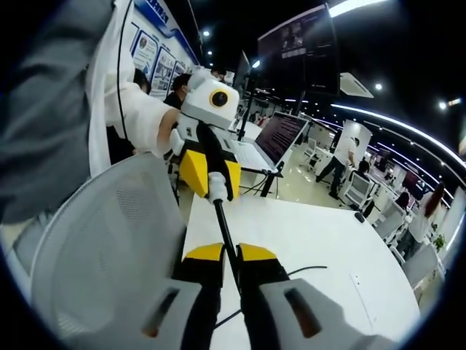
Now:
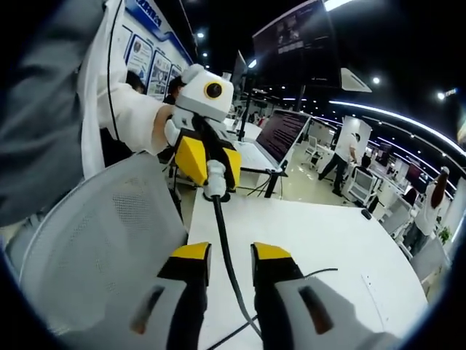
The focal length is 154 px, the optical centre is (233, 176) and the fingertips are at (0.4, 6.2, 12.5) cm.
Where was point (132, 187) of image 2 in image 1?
[137, 183]
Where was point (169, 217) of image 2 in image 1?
[169, 213]
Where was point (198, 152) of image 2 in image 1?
[200, 166]
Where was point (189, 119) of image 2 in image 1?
[194, 128]
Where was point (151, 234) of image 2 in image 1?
[152, 229]
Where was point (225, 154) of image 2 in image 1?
[226, 167]
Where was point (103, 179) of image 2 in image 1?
[109, 177]
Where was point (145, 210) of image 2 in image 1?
[148, 206]
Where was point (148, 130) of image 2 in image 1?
[154, 133]
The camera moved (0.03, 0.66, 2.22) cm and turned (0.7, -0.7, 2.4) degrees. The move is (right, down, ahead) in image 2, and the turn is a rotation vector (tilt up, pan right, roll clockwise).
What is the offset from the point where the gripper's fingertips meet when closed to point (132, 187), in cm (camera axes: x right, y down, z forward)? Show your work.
Match in image 1: (137, 183)
Lens distortion: too large to triangulate
Depth ~ 23.4 cm
Right of the camera ~ -18.0 cm
Down from the camera ~ 1.9 cm
From the fingertips = (right, down, depth) - fingertips = (-18.0, 1.9, 23.4) - (0.4, 6.2, 12.5) = (-18.4, -4.3, 10.9) cm
Would the fingertips close on that exact spot? no
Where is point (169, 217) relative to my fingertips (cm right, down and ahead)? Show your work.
Match in image 1: (169, 213)
Lens distortion: small
Corrected for the turn = (169, 213) rotated by (-0.7, 0.7, -2.4) degrees = (173, 217)
Parallax in x = 173 - 169 = 4 px, too small to triangulate
Depth ~ 33.7 cm
Right of the camera ~ -15.2 cm
Down from the camera ~ 9.8 cm
From the fingertips = (right, down, depth) - fingertips = (-15.2, 9.8, 33.7) - (0.4, 6.2, 12.5) = (-15.6, 3.6, 21.2) cm
Would the fingertips close on that exact spot? no
